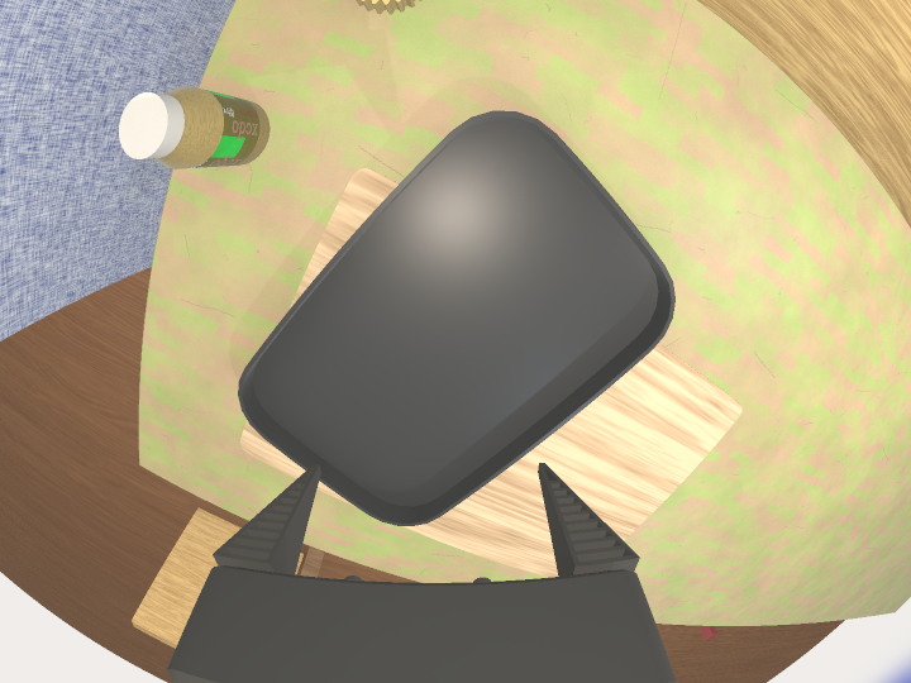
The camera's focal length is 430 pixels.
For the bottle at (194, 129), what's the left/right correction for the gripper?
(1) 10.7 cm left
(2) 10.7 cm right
(1)
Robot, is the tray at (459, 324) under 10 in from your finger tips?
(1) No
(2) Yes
(2)
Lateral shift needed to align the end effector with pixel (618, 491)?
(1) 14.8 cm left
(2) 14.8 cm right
(2)
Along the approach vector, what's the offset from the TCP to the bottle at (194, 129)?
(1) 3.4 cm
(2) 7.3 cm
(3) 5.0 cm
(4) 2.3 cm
(3)
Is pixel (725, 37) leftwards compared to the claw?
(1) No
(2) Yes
(1)
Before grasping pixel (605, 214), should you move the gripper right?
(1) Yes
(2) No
(1)
